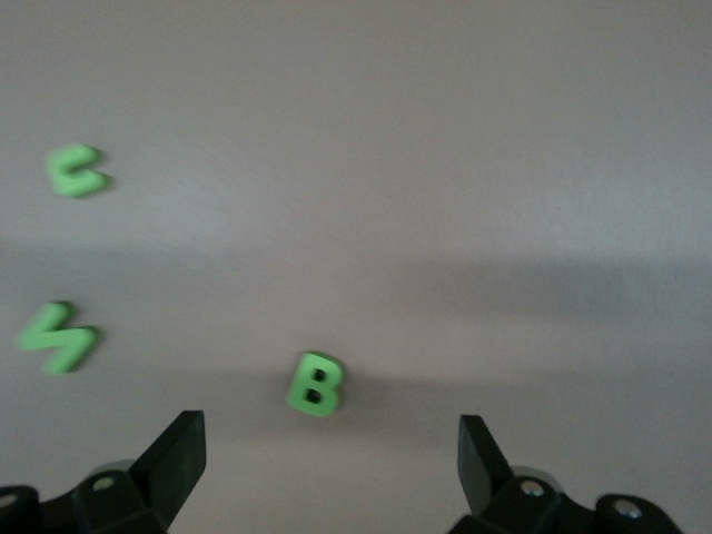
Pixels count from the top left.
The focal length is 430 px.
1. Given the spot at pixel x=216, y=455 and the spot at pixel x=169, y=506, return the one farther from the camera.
spot at pixel x=216, y=455
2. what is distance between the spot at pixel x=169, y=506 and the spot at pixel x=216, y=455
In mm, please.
133
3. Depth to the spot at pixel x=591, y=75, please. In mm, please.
225
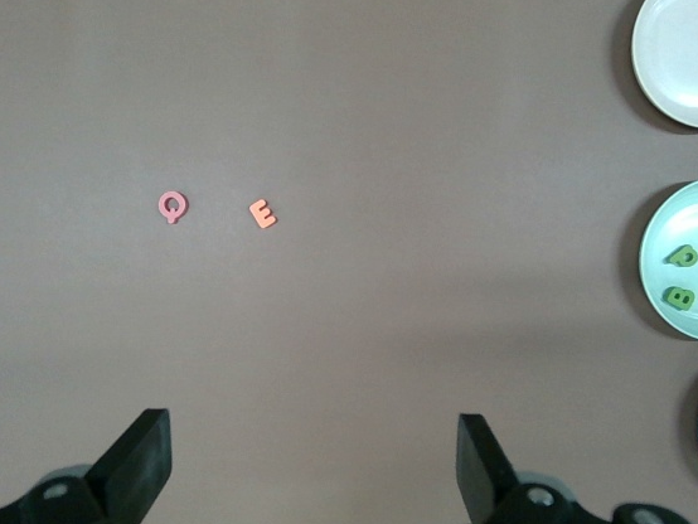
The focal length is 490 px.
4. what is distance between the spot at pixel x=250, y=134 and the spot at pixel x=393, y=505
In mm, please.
493
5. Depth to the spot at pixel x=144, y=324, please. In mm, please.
599
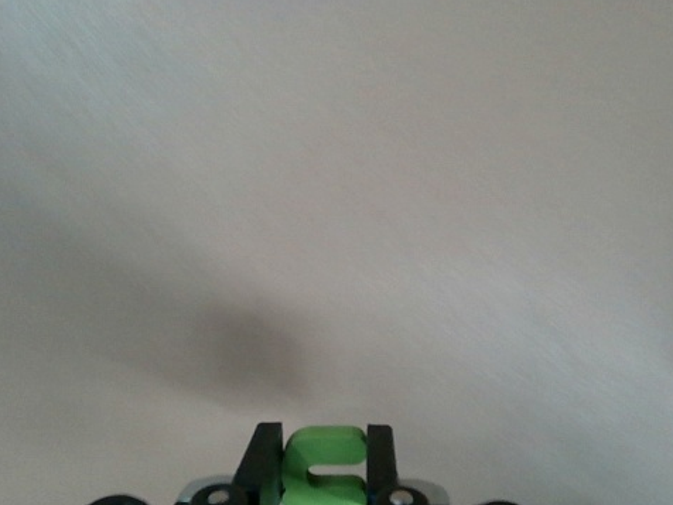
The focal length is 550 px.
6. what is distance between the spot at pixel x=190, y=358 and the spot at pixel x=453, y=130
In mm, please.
125
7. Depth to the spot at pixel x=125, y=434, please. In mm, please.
197
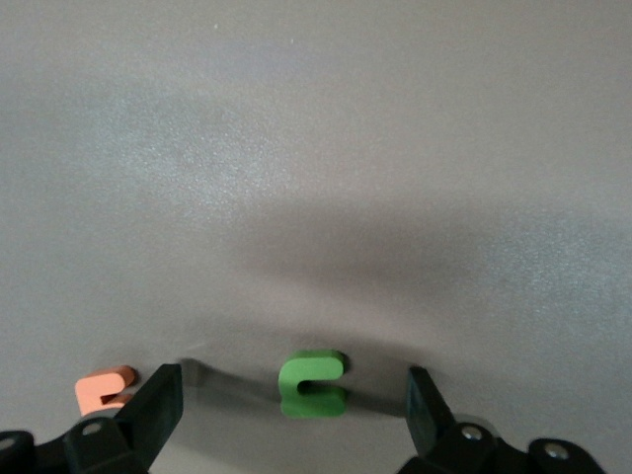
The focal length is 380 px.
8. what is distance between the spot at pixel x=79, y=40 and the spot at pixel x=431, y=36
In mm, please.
127
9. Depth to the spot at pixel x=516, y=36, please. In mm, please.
130
